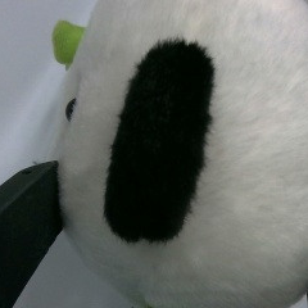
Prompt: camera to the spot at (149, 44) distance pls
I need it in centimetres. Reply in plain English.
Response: The spot at (149, 44) lies at roughly 6.8 centimetres from the camera.

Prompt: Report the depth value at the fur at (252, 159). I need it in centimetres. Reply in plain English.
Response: The fur at (252, 159) lies at roughly 6.3 centimetres from the camera.

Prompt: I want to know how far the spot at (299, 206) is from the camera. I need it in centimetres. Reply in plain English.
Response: The distance from the camera to the spot at (299, 206) is 6.5 centimetres.

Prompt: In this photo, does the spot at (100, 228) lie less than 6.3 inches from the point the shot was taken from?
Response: Yes

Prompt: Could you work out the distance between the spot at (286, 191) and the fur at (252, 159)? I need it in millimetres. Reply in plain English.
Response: The straight-line distance between the spot at (286, 191) and the fur at (252, 159) is 12 millimetres.

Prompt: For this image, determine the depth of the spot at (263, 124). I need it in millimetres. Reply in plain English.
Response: The range from the camera to the spot at (263, 124) is 63 millimetres.

